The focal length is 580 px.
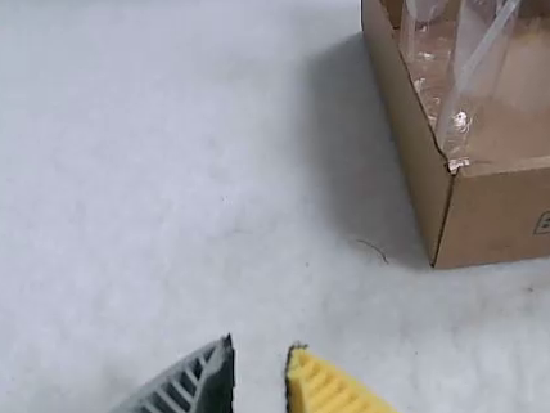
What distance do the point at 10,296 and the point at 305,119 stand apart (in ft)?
0.46

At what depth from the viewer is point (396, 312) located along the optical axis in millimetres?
194

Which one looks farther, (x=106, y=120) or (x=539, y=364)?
(x=106, y=120)

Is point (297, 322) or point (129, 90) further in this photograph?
point (129, 90)

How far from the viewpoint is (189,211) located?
0.23 metres

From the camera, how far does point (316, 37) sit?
293 millimetres

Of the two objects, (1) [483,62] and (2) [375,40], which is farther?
(2) [375,40]

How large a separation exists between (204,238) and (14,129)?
114 mm

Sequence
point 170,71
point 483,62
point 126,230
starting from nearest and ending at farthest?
point 483,62
point 126,230
point 170,71

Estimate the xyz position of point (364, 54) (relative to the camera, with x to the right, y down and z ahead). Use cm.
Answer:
(4.3, -7.2, 28.2)

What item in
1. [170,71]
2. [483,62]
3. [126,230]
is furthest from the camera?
[170,71]

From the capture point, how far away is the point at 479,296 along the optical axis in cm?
19.5

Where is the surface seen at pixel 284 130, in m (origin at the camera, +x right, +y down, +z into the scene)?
(0.004, -0.033, 0.254)

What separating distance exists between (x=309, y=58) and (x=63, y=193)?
130 millimetres

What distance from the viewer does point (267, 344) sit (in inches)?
7.50

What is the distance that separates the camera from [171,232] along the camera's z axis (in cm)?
22.4

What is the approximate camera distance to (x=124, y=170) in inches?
9.71

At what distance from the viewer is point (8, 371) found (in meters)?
0.19

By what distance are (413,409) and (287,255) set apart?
6.9 centimetres

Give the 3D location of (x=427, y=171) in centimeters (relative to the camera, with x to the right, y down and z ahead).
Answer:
(5.1, -1.1, 19.4)

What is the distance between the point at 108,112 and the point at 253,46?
7.9cm

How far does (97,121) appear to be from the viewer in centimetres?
26.8

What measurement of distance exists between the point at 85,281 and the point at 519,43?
0.537ft
